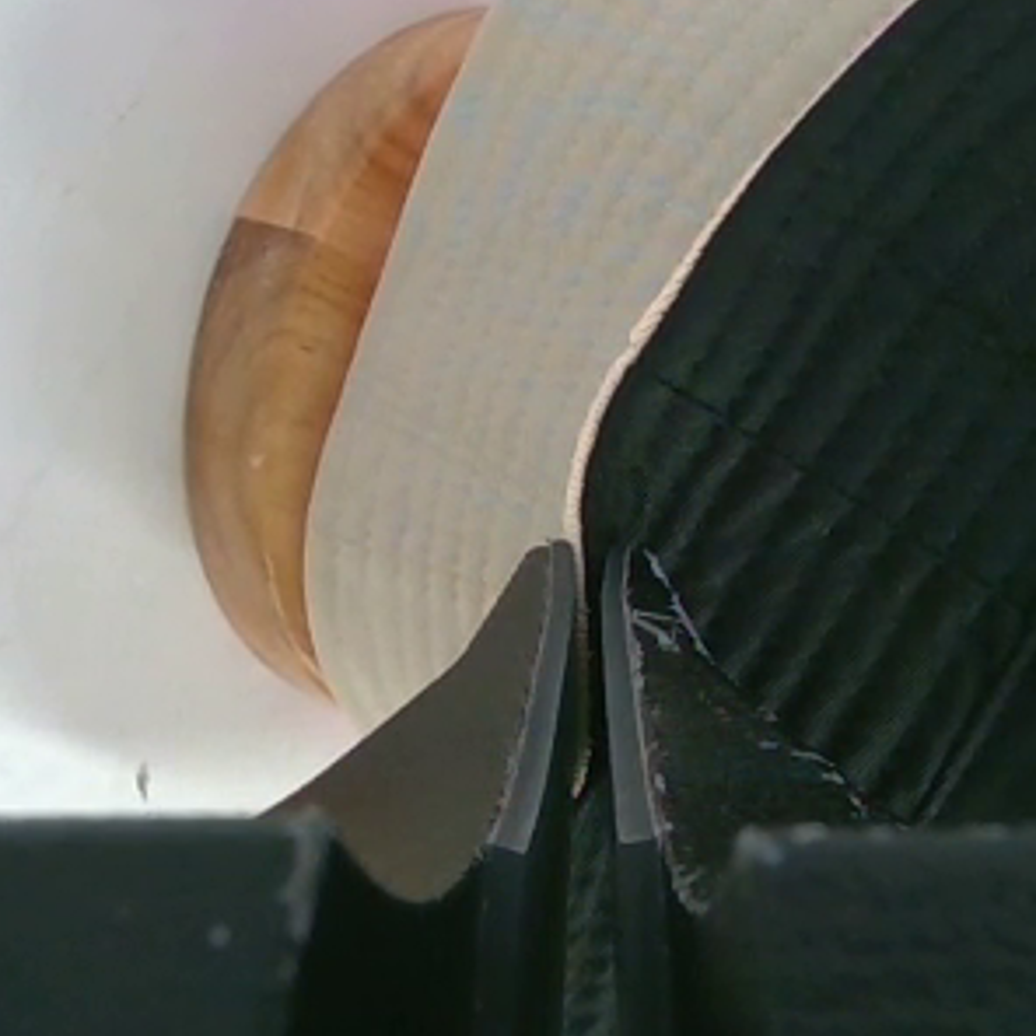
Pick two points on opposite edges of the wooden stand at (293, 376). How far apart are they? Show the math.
Real span ≈ 10.8 cm
Endpoints: (237, 631), (365, 54)
Apparent span = √((365 - 237)² + (631 - 54)²) = 591 px
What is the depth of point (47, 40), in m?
0.201
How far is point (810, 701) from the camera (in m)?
0.148
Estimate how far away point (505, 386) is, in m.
0.167
